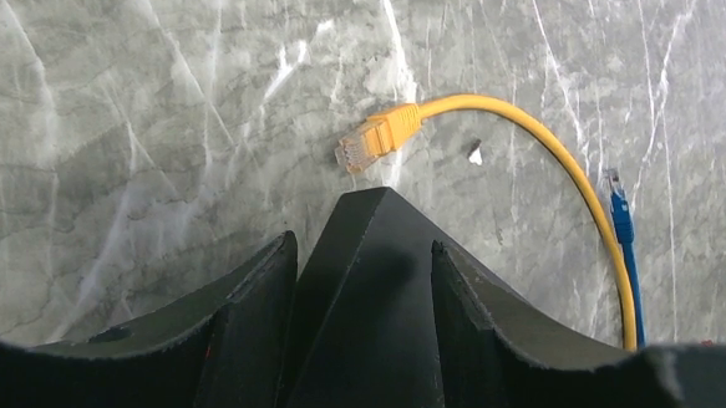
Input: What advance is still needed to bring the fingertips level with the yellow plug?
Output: Roughly 4.3 cm
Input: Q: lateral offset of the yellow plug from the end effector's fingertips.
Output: Right 0.7 cm
